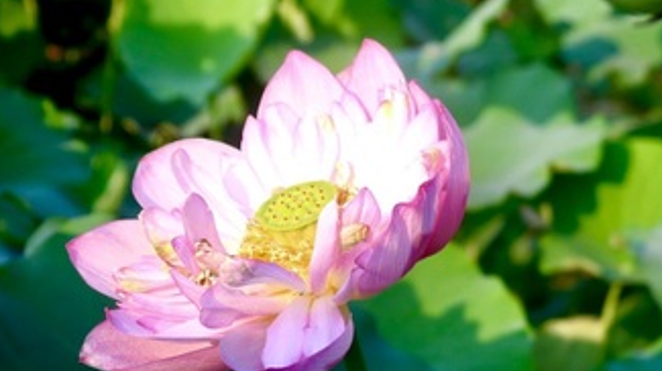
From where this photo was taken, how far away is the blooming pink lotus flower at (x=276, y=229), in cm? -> 97.2 cm
